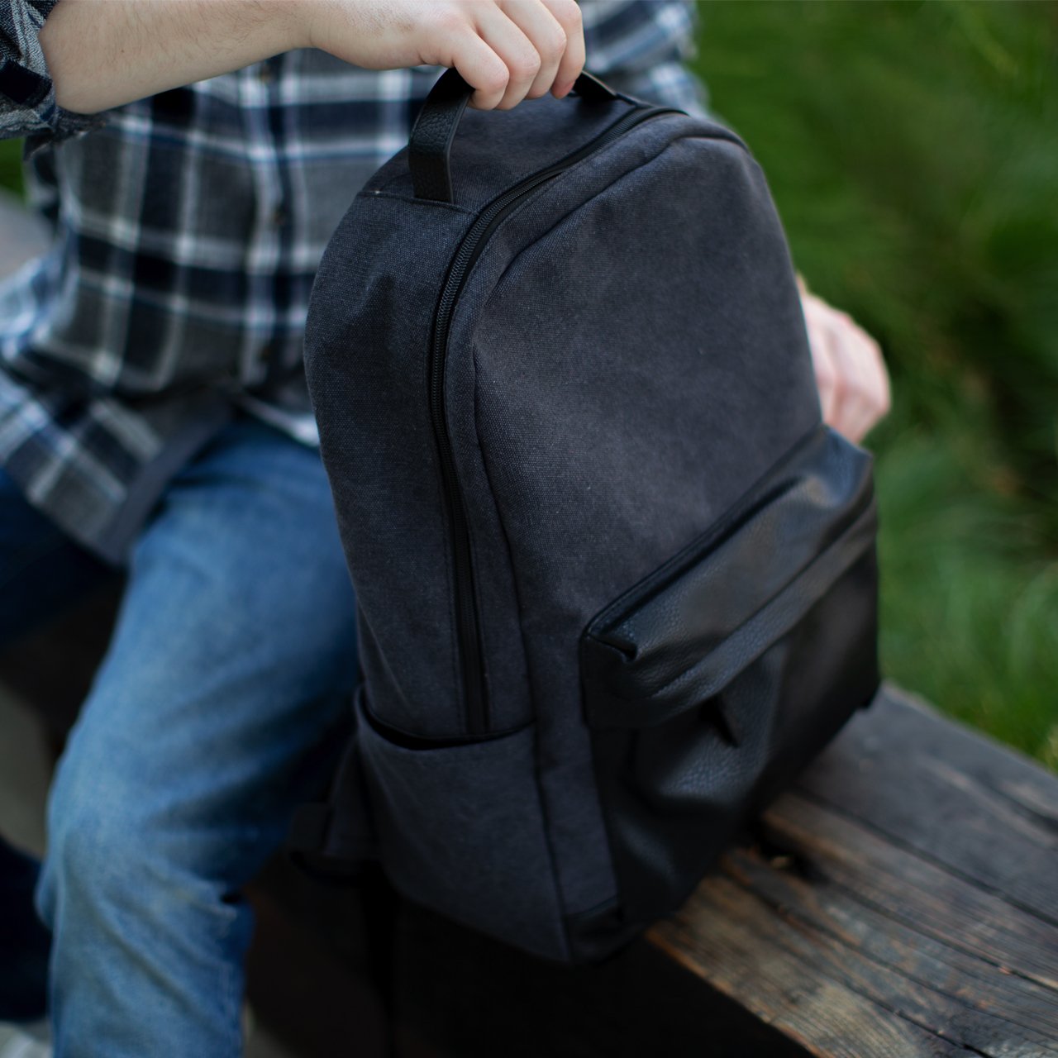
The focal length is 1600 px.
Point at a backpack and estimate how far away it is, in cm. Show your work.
Location: (579, 516)
Edges: (579, 83), (585, 960)
Span in pixels = sqrt((585 - 579)**2 + (960 - 83)**2) = 877 px
Real span ~ 42.7 cm
Distance = focal length * real span / span in pixels = 1600 * 42.7 / 877 = 77.9 cm
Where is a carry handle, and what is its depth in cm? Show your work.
Location: (448, 123)
Edges: (407, 154), (585, 72)
Span in pixels = sqrt((585 - 407)**2 + (154 - 72)**2) = 196 px
Real span ~ 8.7 cm
Distance = focal length * real span / span in pixels = 1600 * 8.7 / 196 = 71.0 cm
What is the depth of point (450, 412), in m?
0.704
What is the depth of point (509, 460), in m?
0.719
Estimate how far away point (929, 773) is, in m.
0.967
